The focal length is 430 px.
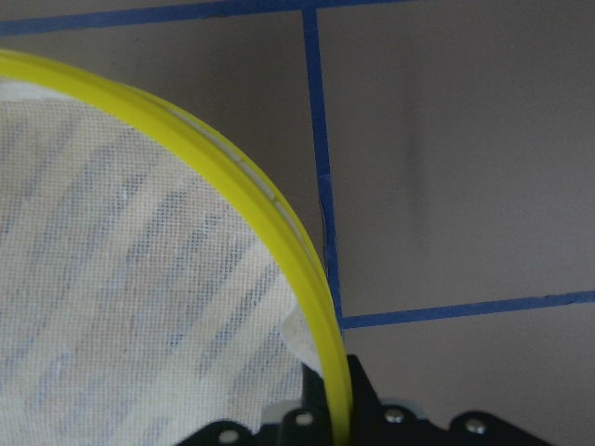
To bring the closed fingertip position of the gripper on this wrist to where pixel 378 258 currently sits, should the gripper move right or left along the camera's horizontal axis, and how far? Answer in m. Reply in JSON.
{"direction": "right", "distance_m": 0.047}

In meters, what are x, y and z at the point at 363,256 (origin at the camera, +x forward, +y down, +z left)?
(0.330, 0.028, -0.047)

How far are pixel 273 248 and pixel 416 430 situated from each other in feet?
0.190

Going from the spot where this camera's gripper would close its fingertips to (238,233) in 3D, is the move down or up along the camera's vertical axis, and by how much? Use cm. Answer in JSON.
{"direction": "up", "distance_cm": 5.6}

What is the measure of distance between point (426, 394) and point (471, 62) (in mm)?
261

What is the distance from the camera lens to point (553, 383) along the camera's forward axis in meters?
0.357

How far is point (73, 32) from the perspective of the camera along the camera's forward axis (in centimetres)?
29.1

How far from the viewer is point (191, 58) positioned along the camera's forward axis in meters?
0.298

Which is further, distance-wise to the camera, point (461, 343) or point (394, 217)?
point (461, 343)

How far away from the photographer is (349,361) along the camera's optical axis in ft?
0.489

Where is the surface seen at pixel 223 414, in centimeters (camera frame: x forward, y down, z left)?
(15.2, 6.9, 2.8)

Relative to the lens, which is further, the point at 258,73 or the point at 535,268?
the point at 535,268

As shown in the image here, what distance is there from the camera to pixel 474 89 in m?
0.311

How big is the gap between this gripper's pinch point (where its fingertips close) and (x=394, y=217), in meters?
0.186

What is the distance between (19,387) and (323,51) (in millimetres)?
259

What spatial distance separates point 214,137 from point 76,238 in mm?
65

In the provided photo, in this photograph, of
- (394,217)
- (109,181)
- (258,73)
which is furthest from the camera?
(394,217)

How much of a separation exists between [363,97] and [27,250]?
0.235 m

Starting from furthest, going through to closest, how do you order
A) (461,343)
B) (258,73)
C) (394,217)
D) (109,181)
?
(461,343)
(394,217)
(258,73)
(109,181)

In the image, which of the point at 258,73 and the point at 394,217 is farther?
the point at 394,217

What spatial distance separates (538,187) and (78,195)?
0.314 meters

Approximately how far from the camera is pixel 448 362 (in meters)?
0.349

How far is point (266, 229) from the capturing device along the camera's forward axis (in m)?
0.110

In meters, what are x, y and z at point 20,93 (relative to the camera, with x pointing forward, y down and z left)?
(0.130, -0.039, 0.086)

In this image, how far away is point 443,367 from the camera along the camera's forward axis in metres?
0.349

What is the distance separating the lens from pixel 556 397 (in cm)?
35.9

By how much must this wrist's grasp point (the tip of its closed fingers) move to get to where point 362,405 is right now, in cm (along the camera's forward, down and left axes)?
(-3.8, -0.8, -0.6)
